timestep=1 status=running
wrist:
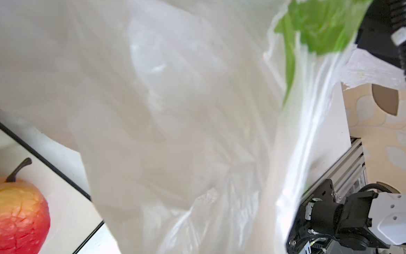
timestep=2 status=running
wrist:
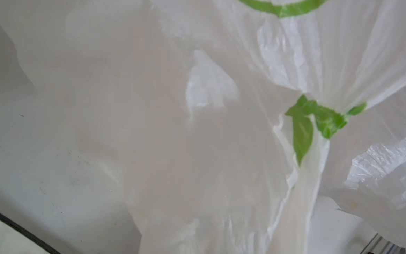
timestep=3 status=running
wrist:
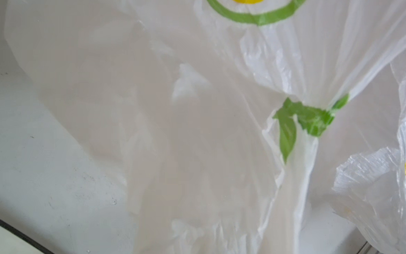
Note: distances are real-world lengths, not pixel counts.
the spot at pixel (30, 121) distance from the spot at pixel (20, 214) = 8.4 centimetres
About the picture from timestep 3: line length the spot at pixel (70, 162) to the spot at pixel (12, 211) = 6.0 centimetres
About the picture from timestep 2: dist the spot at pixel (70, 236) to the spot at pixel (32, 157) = 7.6 centimetres
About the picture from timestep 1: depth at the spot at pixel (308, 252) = 44.1 centimetres
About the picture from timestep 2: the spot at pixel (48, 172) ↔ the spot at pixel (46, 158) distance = 1.2 centimetres
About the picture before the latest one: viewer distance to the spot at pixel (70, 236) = 23.3 centimetres
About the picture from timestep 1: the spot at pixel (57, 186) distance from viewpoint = 22.7 centimetres
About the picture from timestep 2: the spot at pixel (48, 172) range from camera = 23.6 centimetres
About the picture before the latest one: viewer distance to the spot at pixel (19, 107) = 23.6 centimetres
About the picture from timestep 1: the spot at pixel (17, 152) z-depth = 21.7 centimetres
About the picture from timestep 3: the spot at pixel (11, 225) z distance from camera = 23.2 centimetres
